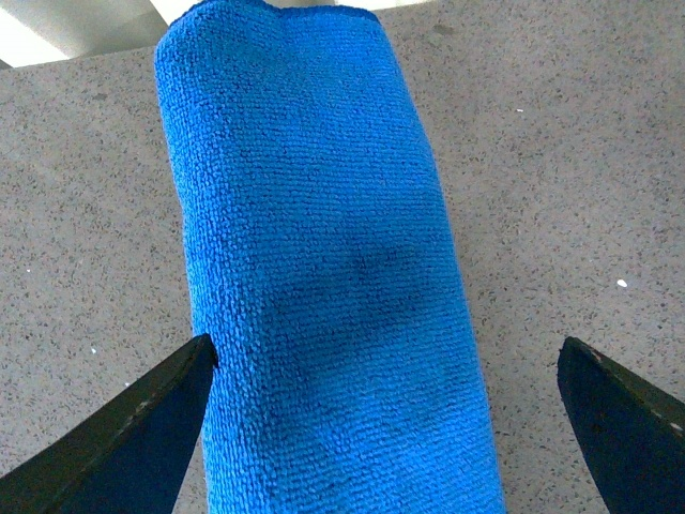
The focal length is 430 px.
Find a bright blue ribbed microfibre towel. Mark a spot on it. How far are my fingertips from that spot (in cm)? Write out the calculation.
Where the fingertips would meet: pixel (379, 353), depth ≈ 10.2 cm
Bright blue ribbed microfibre towel: pixel (348, 404), depth ≈ 13.0 cm
Forward = object depth - fingertip depth = 13.0 - 10.2 = 2.8 cm
Right of the fingertips ≈ -0.7 cm
Down from the fingertips ≈ 2.1 cm
Straight-line distance = sqrt(forward^2 + right^2 + down^2) = sqrt(2.8^2 + (-0.7)^2 + 2.1^2) = 3.6 cm
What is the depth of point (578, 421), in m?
0.09
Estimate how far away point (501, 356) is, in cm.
26.8
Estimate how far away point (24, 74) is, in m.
0.37
